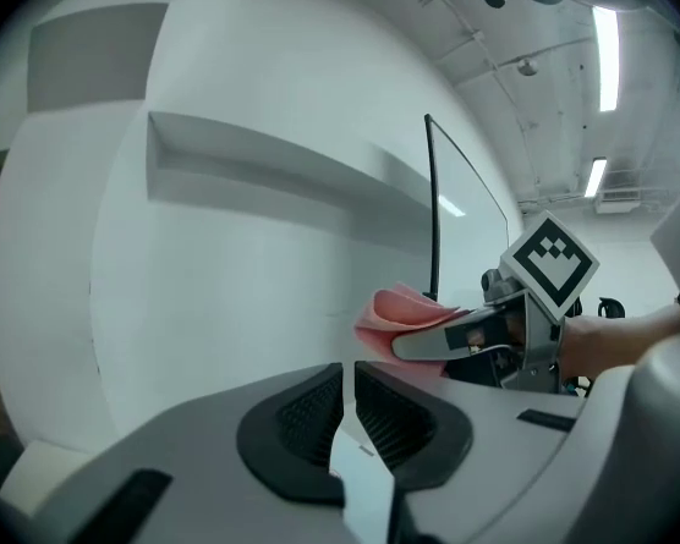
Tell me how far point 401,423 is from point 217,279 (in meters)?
0.50

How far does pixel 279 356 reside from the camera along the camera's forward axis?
512mm

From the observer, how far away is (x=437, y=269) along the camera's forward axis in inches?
17.13

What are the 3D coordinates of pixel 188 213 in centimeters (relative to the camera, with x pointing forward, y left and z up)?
(38.4, 38.3, 15.1)

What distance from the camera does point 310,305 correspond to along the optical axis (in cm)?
57.2

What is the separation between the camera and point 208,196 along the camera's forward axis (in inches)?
16.08

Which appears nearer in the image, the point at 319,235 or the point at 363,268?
the point at 319,235

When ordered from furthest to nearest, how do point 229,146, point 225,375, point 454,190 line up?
point 454,190 > point 225,375 > point 229,146

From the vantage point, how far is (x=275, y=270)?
0.51 meters

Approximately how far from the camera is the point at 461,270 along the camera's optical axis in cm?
53.7

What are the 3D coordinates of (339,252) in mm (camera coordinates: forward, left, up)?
(630, 2, 67)

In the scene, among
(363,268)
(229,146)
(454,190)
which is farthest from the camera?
(363,268)

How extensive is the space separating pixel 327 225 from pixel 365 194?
18.2cm

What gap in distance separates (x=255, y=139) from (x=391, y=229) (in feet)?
1.98

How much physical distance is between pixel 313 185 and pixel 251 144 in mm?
235

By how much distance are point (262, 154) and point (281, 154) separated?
0.05m

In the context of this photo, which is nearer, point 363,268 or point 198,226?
point 198,226

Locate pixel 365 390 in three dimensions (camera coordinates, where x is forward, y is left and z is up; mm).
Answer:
(91, -14, -66)

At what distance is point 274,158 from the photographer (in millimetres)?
437

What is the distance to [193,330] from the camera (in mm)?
388

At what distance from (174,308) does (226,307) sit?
0.14m

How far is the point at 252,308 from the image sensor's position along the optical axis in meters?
0.47

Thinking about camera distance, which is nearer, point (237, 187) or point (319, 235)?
point (237, 187)
